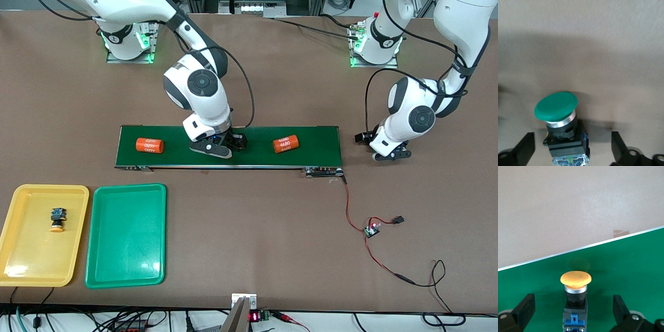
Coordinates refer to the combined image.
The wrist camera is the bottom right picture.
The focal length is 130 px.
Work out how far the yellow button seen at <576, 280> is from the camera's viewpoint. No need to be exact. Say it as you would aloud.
Sixteen centimetres
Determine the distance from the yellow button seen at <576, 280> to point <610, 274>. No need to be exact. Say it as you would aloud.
Five centimetres
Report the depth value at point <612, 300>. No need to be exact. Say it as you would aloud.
Nineteen centimetres
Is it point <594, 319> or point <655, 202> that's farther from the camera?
Point <655, 202>
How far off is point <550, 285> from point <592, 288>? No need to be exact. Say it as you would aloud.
Six centimetres
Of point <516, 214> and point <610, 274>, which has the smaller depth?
Point <610, 274>
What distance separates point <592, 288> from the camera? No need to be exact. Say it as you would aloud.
Nineteen centimetres
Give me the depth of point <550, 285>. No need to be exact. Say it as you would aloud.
Nineteen centimetres
